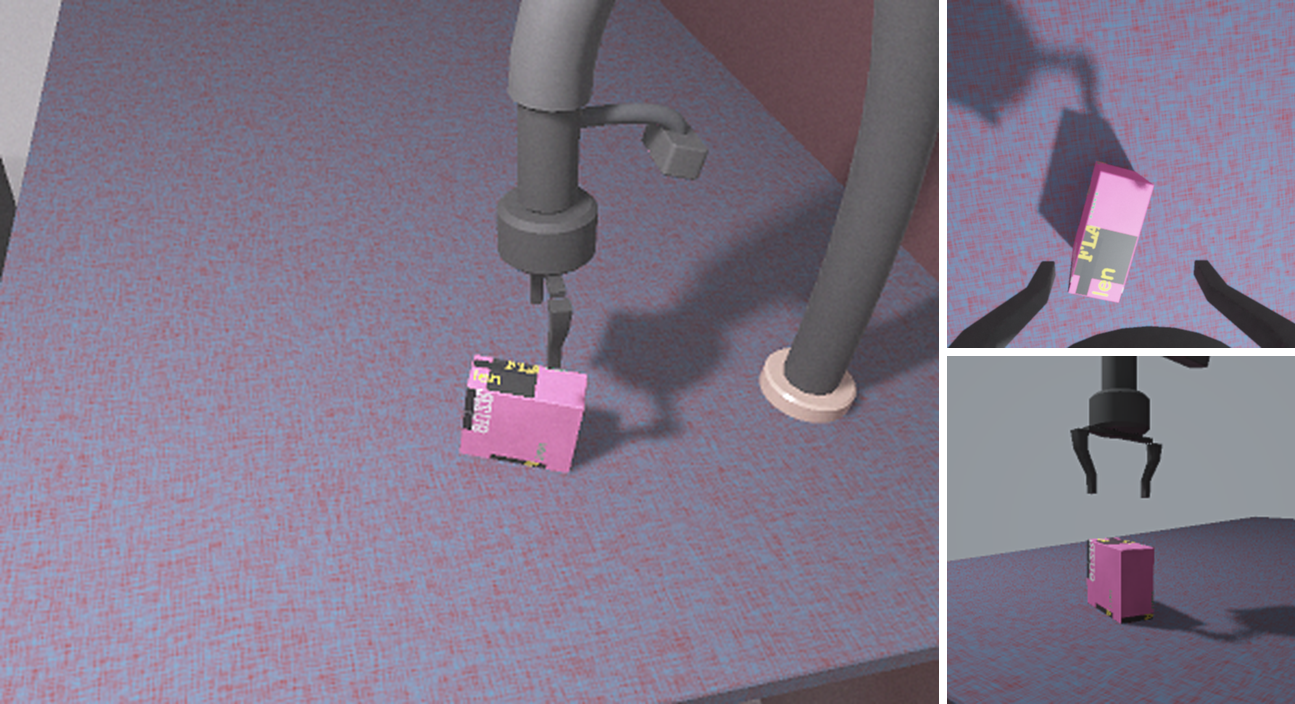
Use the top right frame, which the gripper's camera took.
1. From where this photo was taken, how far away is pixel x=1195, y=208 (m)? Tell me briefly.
The camera is separated from pixel x=1195, y=208 by 0.307 m.
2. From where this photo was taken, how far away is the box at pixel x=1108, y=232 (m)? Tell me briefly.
The camera is separated from the box at pixel x=1108, y=232 by 0.210 m.
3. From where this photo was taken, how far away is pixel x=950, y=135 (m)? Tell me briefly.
The camera is separated from pixel x=950, y=135 by 0.264 m.
